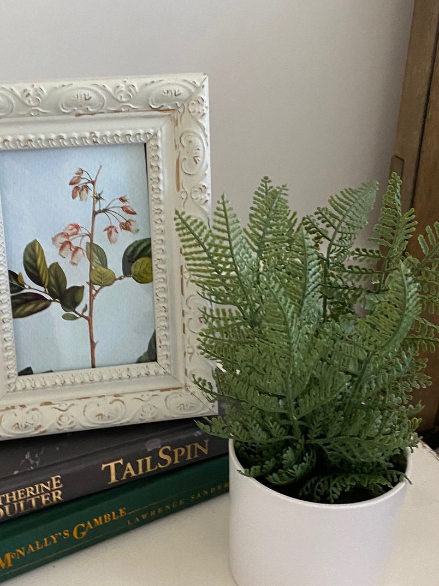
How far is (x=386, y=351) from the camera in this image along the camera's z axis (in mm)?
496

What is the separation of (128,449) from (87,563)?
0.11 meters

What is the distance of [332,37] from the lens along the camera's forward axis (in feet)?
3.12

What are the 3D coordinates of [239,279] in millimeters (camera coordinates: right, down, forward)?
(14, -10, 533)

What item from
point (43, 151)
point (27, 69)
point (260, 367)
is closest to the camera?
point (260, 367)

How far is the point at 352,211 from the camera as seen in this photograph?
588 millimetres

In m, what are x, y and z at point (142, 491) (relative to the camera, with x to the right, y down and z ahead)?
(-0.07, 0.18, 0.65)

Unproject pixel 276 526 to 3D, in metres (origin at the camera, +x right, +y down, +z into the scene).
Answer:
(0.04, 0.18, 0.54)

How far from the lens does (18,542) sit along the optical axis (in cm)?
58

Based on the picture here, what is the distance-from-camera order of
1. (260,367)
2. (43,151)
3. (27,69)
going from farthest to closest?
(27,69) → (43,151) → (260,367)

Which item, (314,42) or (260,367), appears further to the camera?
(314,42)

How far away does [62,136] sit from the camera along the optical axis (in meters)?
0.61

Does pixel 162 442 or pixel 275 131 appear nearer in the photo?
pixel 162 442

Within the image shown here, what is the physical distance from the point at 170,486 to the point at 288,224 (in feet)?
0.90

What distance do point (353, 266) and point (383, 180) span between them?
45cm

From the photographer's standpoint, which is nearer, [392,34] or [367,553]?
[367,553]

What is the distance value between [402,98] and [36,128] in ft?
1.81

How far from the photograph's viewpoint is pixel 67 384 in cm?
65

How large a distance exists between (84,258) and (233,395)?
0.19m

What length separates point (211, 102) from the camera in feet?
3.06

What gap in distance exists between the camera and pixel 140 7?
86 centimetres

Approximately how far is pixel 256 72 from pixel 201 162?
35cm

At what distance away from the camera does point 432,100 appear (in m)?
0.92
